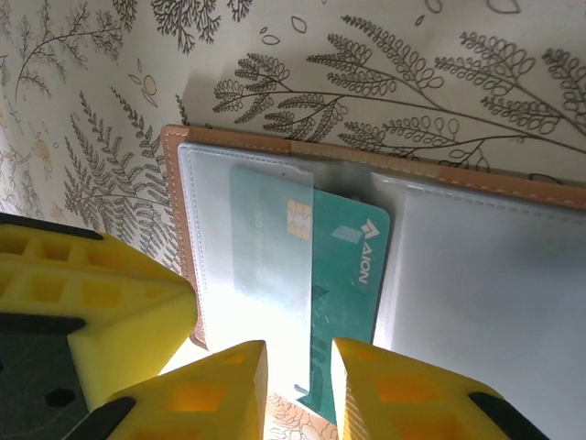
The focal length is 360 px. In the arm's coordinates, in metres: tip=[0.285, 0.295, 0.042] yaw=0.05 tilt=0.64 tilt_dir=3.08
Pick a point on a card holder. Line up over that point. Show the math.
Card holder: pixel (482, 295)
Going straight down, the gripper lands at: (337, 318)
Offset right in the image ~ 0.037 m
Offset up in the image ~ 0.021 m
Image right, in the arm's axes = (cos(yaw), sin(yaw)) = (cos(0.05), sin(0.05)) = (0.999, 0.050)
Image up, in the arm's axes = (-sin(yaw), cos(yaw)) = (-0.050, 0.999)
Move = offset right * image right + offset up * image up = 0.037 * (0.999, 0.050) + 0.021 * (-0.050, 0.999) = (0.036, 0.023) m
New position = tip + move = (0.285, 0.295) + (0.036, 0.023) = (0.321, 0.318) m
Length of the move = sqrt(0.036**2 + 0.023**2) = 0.043 m
Lined up to begin with (within 0.02 m)? 0.043 >= 0.02, so no
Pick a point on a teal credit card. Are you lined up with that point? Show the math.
Teal credit card: pixel (351, 228)
Going straight down, the gripper lands at: (337, 318)
Offset right in the image ~ 0.004 m
Offset up in the image ~ 0.031 m
Image right, in the arm's axes = (cos(yaw), sin(yaw)) = (cos(0.05), sin(0.05)) = (0.999, 0.050)
Image up, in the arm's axes = (-sin(yaw), cos(yaw)) = (-0.050, 0.999)
Move = offset right * image right + offset up * image up = 0.004 * (0.999, 0.050) + 0.031 * (-0.050, 0.999) = (0.002, 0.031) m
New position = tip + move = (0.285, 0.295) + (0.002, 0.031) = (0.287, 0.326) m
Length of the move = sqrt(0.002**2 + 0.031**2) = 0.031 m
Lined up (within 0.02 m)? 0.031 >= 0.02, so no
